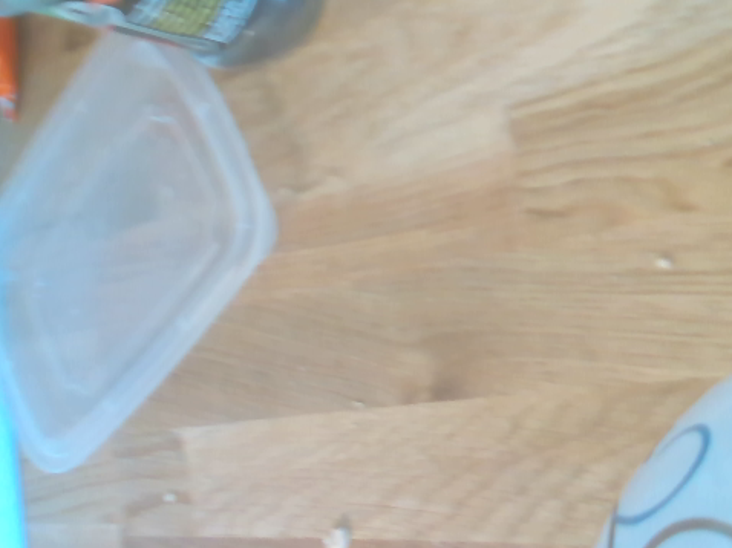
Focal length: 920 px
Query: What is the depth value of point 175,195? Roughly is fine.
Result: About 444 millimeters
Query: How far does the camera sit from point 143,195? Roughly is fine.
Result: About 459 millimeters
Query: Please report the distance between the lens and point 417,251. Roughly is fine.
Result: About 357 millimeters
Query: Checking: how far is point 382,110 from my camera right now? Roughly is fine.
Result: About 366 millimeters
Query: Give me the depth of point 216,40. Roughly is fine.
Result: About 365 millimeters
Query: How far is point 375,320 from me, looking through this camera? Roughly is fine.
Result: About 370 millimeters
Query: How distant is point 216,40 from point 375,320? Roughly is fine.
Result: About 128 millimeters
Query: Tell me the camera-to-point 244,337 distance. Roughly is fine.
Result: About 417 millimeters
